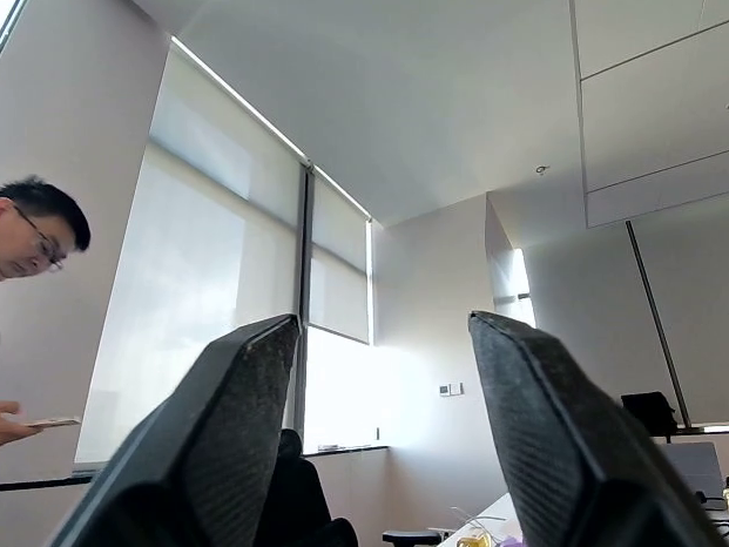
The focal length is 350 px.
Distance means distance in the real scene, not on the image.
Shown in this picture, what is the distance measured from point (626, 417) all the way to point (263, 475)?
0.230 ft

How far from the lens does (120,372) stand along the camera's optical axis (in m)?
1.26

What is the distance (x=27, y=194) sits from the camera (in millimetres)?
834

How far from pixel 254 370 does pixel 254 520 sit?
0.03 meters

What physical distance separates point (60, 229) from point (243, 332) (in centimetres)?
103.0

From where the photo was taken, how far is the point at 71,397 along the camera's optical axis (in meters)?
1.04

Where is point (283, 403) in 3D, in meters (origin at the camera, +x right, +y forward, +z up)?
(-0.021, 0.089, -0.033)

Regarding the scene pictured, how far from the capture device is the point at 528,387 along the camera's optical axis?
6.3 centimetres

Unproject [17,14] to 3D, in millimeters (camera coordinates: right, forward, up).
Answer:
(-1073, 1150, 799)

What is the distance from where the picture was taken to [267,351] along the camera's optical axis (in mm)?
78

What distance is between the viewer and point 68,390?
1035mm

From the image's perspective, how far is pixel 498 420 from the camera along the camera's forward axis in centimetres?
7.6

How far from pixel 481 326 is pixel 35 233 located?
1.05 metres

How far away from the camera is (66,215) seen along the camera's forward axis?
34.11 inches

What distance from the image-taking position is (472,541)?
31.94 inches

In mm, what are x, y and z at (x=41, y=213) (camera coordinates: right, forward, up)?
(-722, 830, 133)
